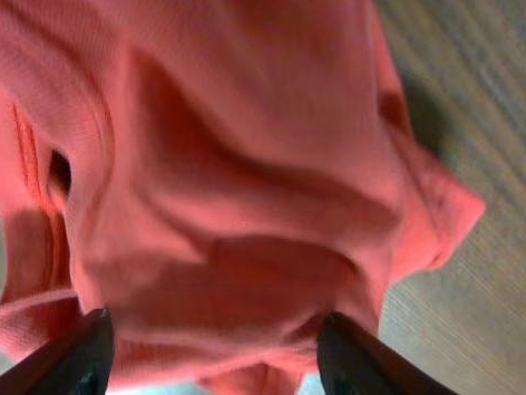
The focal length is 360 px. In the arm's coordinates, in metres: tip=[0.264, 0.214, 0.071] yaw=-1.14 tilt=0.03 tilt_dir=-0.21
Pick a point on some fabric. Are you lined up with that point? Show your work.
Fabric: at (177, 129)
Going straight down, the gripper lands at: (214, 292)
Offset right in the image ≈ -0.009 m
Offset up in the image ≈ 0.047 m
Image right, in the arm's axes = (cos(yaw), sin(yaw)) = (cos(-1.14), sin(-1.14)) = (0.418, -0.909)
Image up, in the arm's axes = (-sin(yaw), cos(yaw)) = (0.909, 0.418)
Move = offset right · image right + offset up · image up = -0.009 · (0.418, -0.909) + 0.047 · (0.909, 0.418) = (0.039, 0.028) m
Goal = tip + move = (0.264, 0.214) + (0.039, 0.028) = (0.303, 0.242) m
Length of the move = √(0.039² + 0.028²) = 0.048 m
Lined up (within 0.02 m)? 0.048 ≥ 0.02, so no
